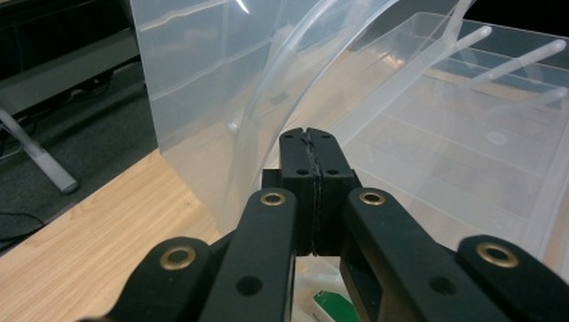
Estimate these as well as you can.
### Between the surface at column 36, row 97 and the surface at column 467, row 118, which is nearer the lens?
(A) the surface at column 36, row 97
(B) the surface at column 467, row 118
B

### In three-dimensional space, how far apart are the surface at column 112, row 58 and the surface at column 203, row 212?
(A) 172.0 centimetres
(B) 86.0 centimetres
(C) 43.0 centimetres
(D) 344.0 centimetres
A

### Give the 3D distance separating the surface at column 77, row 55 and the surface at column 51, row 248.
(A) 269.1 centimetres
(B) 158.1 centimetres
B

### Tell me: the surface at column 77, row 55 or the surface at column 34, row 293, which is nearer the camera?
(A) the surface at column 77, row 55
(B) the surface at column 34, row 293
B

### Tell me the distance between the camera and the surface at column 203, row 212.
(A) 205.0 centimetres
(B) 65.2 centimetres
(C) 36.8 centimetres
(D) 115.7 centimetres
C

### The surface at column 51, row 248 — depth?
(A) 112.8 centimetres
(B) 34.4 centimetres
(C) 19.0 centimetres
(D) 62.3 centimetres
B

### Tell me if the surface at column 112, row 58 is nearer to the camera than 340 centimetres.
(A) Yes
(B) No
A

